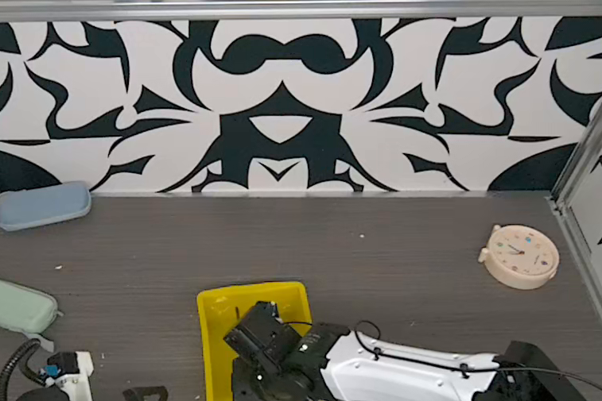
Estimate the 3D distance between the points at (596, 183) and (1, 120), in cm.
115.8
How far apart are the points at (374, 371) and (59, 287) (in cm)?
69.3
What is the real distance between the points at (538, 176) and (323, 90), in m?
0.510
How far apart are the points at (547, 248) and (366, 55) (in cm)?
48.6
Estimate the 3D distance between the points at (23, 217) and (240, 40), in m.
0.543
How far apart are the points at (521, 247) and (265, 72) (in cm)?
56.9
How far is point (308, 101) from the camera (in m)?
1.116
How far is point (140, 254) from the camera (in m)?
1.149
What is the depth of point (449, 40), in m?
1.027
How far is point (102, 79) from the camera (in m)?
1.077
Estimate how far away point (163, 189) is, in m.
1.278
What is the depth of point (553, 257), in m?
1.096
